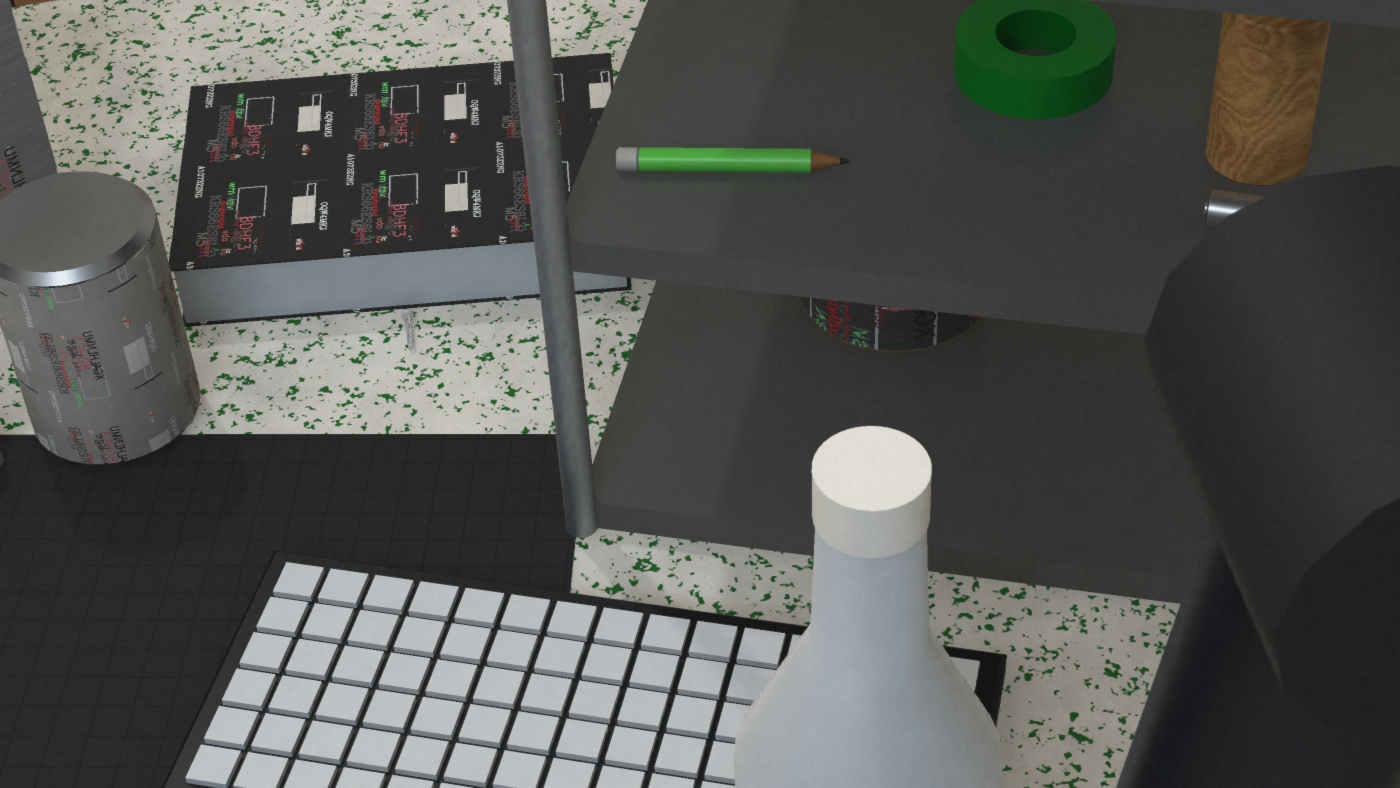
Input: Given the book at (369, 191) and the keyboard at (482, 686), return the one farther from the camera. Reply in plain English.
Output: The farther one is the book.
Input: How far is the book at (369, 191) located from the surface at (202, 200)? Reply in plain English.
Output: My estimate is 7.8 cm.
Input: The can at (94, 319) is how far from the camera? Reply in plain English.
Output: Close to 98.2 cm.
